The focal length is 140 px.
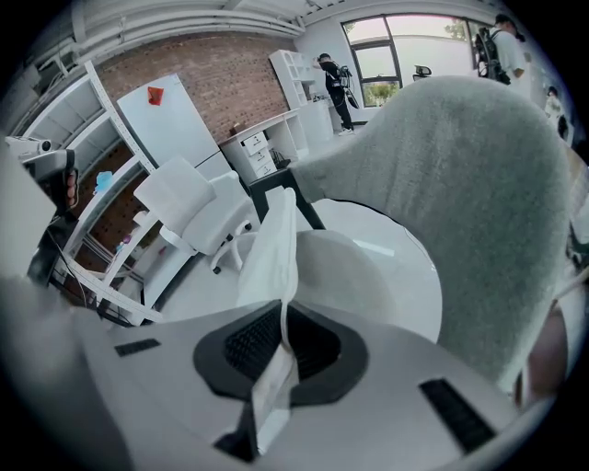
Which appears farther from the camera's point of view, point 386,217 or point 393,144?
point 386,217

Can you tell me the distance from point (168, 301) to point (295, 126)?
2.812 meters

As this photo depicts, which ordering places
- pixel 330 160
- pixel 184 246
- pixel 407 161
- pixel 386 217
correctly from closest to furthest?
1. pixel 407 161
2. pixel 330 160
3. pixel 184 246
4. pixel 386 217

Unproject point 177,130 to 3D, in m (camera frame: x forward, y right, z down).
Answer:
(0.759, -0.872, -0.837)

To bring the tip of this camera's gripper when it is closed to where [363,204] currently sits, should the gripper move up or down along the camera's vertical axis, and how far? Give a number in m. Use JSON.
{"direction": "up", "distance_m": 0.121}

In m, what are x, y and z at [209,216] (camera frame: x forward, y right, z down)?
(0.863, -0.529, -0.132)

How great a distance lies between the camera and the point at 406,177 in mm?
176

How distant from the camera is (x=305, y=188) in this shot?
33.9 cm

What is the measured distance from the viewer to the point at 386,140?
0.581 ft

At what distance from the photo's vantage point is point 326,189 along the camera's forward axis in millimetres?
321

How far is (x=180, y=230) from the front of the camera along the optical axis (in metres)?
0.882

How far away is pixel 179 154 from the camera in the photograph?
0.851 meters

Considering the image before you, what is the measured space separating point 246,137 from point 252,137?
0.232 ft

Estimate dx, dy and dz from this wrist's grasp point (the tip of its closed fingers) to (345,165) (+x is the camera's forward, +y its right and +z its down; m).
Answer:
(0.150, 0.126, -0.200)

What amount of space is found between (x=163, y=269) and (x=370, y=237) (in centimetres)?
181.7

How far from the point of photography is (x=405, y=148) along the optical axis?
0.156 meters

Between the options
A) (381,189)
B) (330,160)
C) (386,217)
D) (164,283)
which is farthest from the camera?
(164,283)

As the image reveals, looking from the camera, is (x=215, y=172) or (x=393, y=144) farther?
(x=215, y=172)

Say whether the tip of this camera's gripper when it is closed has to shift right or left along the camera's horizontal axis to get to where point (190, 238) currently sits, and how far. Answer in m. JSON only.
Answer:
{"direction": "left", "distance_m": 0.625}

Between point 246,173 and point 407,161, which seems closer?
point 407,161

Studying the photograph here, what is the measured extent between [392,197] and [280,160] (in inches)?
92.20

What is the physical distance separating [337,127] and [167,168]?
3661 millimetres

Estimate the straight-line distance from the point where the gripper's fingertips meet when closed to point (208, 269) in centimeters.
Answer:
127.1

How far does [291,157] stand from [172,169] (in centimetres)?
177.2

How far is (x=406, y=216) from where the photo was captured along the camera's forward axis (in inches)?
7.88

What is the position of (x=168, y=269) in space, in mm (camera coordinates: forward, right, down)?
(1050, -1112, 317)

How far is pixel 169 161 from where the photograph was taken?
0.776 meters
